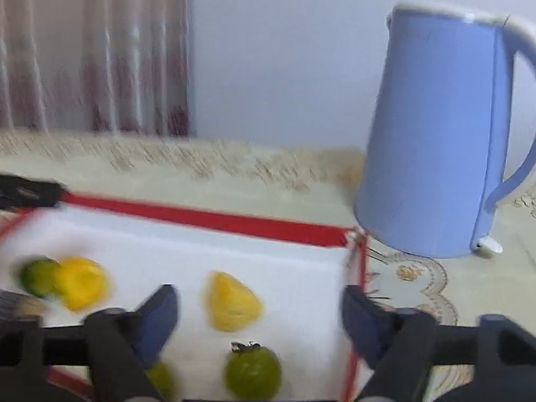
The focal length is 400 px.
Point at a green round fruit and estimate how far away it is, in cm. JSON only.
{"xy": [253, 373], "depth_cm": 21.0}
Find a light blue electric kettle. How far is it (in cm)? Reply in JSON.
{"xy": [443, 134], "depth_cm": 32.8}
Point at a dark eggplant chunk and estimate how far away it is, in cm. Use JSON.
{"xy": [9, 306], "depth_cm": 22.5}
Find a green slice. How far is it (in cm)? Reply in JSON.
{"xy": [38, 276], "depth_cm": 26.8}
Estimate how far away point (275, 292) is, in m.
0.308
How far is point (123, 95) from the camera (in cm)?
124.1
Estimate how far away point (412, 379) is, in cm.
6.4
